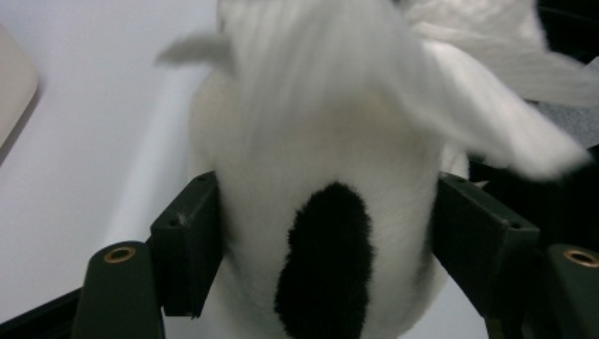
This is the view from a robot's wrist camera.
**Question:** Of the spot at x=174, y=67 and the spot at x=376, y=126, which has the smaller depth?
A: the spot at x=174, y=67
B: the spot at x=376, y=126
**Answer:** B

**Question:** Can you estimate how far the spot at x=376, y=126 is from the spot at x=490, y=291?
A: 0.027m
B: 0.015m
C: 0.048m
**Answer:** C

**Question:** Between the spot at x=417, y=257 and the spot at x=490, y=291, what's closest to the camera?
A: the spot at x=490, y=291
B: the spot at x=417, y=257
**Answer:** A

